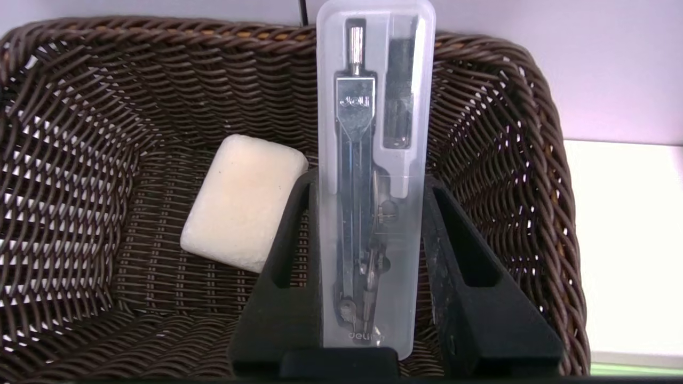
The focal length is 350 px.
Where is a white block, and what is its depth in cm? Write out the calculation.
Pixel: (257, 168)
Endpoints: (217, 261), (269, 142)
Size in the image = √((269 − 217)² + (261 − 142)²) = 130 px
Real size ≈ 8.5 cm
Distance = focal length × real size ÷ size in the image = 350 × 8.5 ÷ 130 = 22.9 cm
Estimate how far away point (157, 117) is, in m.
0.249
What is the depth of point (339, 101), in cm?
13.2
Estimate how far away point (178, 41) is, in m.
0.187
